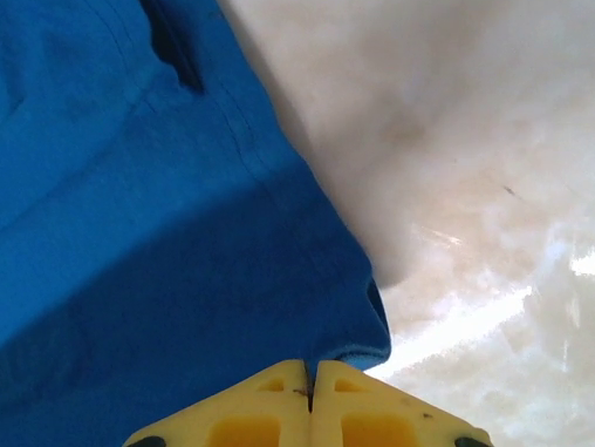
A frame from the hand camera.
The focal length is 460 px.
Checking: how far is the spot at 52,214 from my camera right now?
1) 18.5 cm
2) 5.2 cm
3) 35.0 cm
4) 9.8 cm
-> 1
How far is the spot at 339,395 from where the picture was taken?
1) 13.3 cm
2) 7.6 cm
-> 2
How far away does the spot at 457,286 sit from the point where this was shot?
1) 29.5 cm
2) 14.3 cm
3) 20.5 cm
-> 2
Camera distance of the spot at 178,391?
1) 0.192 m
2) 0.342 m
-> 1
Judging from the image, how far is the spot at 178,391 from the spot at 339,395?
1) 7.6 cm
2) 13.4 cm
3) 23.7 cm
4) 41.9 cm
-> 2
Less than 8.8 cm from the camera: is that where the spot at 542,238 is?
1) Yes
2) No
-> 2
